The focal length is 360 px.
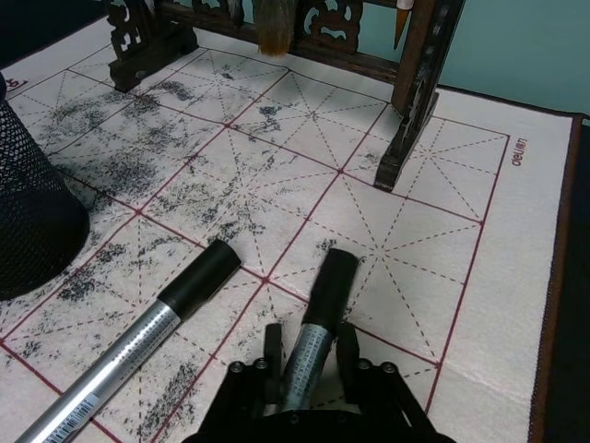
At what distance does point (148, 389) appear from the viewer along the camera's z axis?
16.7cm

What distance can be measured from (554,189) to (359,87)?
6.77 inches

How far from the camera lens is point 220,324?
186 mm

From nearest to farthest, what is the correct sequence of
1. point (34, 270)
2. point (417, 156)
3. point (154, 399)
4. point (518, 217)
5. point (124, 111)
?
point (154, 399) < point (34, 270) < point (518, 217) < point (417, 156) < point (124, 111)

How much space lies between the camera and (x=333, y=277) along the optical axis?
7.29 inches

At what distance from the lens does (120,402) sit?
0.537 feet

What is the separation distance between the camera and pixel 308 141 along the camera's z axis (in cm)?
27.4

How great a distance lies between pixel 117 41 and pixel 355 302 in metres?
0.285

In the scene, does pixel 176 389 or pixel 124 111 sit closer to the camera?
pixel 176 389

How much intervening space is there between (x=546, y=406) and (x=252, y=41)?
0.921ft

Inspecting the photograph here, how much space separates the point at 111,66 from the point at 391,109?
0.791 ft

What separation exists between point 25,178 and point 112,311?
0.078 m

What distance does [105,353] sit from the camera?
16.5 centimetres

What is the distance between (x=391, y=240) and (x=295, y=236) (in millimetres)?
57

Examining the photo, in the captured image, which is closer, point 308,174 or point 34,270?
point 34,270

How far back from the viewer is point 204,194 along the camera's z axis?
9.53 inches

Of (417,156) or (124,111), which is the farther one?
(124,111)

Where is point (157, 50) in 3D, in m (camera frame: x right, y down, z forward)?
(-0.125, -0.158, 0.332)

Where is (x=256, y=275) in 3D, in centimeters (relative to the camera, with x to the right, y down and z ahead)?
(-2.0, 3.0, 20.4)

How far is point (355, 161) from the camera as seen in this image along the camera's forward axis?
10.23 inches

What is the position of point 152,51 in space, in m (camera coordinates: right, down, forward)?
(-0.128, -0.155, 0.328)

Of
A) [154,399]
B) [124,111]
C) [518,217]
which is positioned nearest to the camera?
[154,399]

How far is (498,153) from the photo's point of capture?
0.262 metres
